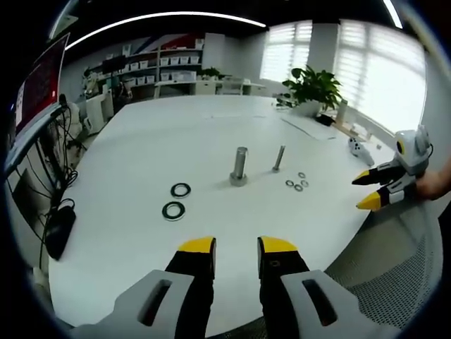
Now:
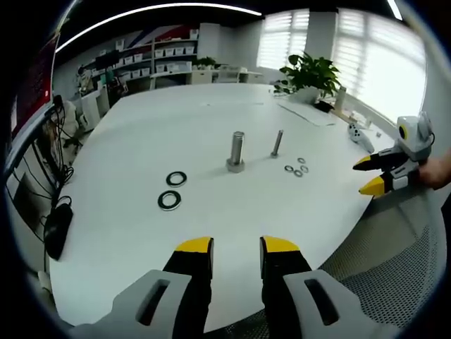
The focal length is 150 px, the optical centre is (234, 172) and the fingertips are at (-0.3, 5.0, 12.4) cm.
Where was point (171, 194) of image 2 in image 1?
[175, 204]
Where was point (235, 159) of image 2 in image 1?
[238, 173]
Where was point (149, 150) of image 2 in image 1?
[154, 160]
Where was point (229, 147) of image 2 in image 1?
[232, 162]
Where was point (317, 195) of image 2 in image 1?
[316, 209]
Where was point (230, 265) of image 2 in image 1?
[231, 272]
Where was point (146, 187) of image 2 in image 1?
[150, 197]
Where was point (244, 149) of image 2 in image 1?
[246, 164]
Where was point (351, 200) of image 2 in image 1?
[349, 214]
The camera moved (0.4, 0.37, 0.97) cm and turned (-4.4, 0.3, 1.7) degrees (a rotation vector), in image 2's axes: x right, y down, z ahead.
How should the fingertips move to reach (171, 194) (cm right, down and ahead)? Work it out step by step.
Match in image 1: (175, 204)
Lens distortion: small
Corrected for the turn = (175, 204) rotated by (4.4, -0.3, -1.7) degrees = (176, 194)
Disparity in x = 176 - 171 = 5 px, too small to triangulate
Depth ~ 21.0 cm
Right of the camera ~ -9.5 cm
Down from the camera ~ 3.3 cm
From the fingertips = (right, down, depth) - fingertips = (-9.5, 3.3, 21.0) - (-0.3, 5.0, 12.4) = (-9.2, -1.7, 8.6) cm
If I closed now, would that point be between the fingertips? no
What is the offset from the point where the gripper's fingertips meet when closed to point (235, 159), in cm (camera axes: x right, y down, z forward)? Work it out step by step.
Match in image 1: (238, 173)
Lens distortion: small
Corrected for the turn = (238, 173) rotated by (4.4, -0.3, -1.7) degrees = (237, 161)
Disparity in x = 237 - 235 = 2 px, too small to triangulate
Depth ~ 24.9 cm
Right of the camera = (x - centre x) * depth / focal length = (235 - 234) * 24.9 / 150 = 0.2 cm
Down from the camera = (y - centre y) * depth / focal length = (159 - 172) * 24.9 / 150 = -2.2 cm
From the fingertips = (right, down, depth) - fingertips = (0.2, -2.2, 24.9) - (-0.3, 5.0, 12.4) = (0.5, -7.2, 12.5) cm
If I closed now, would that point be between the fingertips? no
